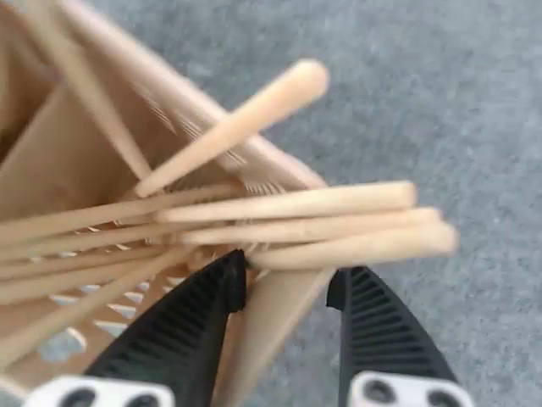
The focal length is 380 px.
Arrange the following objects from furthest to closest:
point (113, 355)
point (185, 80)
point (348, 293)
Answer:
point (185, 80) → point (348, 293) → point (113, 355)

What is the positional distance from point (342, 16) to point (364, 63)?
35 mm

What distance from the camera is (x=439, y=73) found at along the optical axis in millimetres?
277

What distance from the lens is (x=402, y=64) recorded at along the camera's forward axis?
272 millimetres

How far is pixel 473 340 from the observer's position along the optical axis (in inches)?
10.66

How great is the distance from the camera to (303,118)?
0.255m

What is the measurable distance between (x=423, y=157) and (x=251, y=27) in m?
0.146

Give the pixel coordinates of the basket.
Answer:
(296, 203)

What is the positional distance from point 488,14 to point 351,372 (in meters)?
0.307

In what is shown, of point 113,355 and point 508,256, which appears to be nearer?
point 113,355

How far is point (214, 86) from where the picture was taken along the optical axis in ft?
0.803

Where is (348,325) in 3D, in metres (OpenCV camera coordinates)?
(0.017, 0.030, 0.096)

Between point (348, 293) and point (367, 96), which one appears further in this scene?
point (367, 96)

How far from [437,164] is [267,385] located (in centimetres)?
18.9

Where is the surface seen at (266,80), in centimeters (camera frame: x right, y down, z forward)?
(-0.9, -8.2, 25.2)

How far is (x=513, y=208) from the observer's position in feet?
0.927

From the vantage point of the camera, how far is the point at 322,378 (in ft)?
0.815

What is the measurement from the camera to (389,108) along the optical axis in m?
0.268
